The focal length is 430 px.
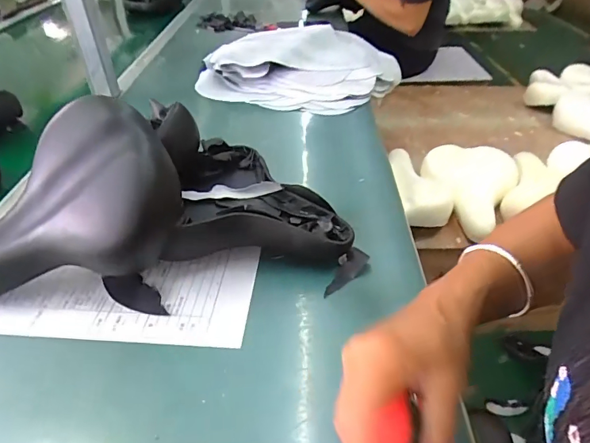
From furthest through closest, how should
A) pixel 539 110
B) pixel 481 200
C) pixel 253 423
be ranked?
pixel 539 110
pixel 481 200
pixel 253 423

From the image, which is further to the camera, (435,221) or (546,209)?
(435,221)

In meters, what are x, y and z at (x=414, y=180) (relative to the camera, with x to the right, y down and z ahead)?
(0.263, -0.090, 0.954)

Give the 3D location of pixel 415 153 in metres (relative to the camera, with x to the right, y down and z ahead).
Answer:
(0.306, -0.173, 1.104)

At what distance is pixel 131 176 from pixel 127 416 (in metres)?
0.203

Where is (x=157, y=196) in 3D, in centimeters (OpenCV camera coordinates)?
(-12.9, -2.4, 41.0)

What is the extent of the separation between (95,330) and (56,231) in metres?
0.101

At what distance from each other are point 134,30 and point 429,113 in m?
0.992

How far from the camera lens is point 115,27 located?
2341 millimetres

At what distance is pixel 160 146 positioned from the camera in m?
0.419

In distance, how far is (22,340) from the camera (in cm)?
40.8

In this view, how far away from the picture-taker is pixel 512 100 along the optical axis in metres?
1.326

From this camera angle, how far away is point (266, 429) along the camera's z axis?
0.342 m

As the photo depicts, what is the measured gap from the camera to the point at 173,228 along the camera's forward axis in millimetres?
431

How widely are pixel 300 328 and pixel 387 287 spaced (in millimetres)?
110

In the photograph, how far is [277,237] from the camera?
47.2cm

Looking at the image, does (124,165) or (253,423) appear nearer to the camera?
(253,423)

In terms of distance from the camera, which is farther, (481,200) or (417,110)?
(417,110)

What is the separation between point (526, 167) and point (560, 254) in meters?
0.729

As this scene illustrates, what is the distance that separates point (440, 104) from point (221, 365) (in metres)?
1.226

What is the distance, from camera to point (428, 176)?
0.961 m

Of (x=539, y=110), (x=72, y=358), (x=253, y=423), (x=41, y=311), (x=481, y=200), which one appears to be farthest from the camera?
(x=539, y=110)

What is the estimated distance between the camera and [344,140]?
0.842 meters
